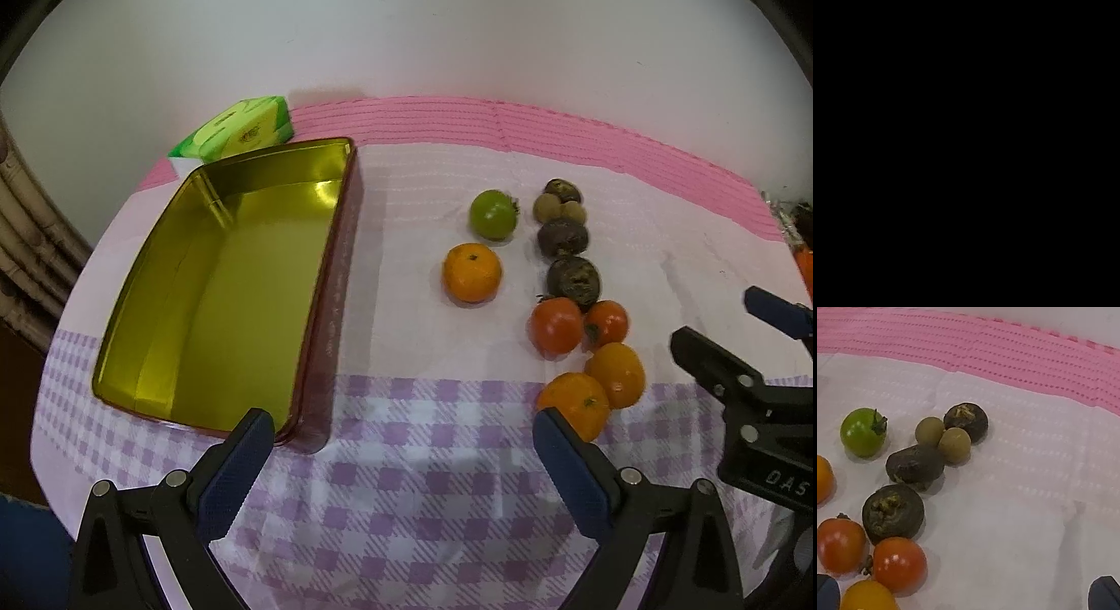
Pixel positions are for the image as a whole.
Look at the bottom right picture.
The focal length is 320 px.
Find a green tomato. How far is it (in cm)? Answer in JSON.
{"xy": [862, 433], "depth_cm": 22.7}
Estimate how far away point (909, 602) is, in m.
0.18
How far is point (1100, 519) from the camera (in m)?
0.22
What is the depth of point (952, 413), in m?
0.25
